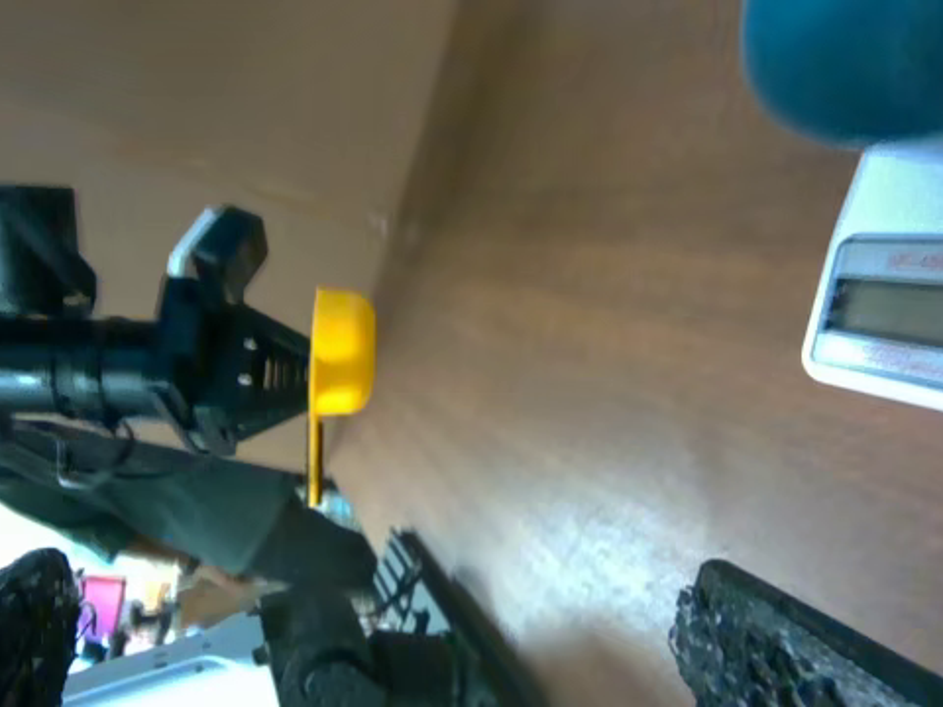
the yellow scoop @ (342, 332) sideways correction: 2.3 centimetres to the left
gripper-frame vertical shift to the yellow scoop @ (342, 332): 4.7 centimetres down
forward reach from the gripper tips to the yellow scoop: 20.9 centimetres
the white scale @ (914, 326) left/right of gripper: right
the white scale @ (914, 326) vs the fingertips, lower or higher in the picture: higher
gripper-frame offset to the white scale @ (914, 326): 20.2 centimetres to the right, 2.1 centimetres down, 15.5 centimetres forward
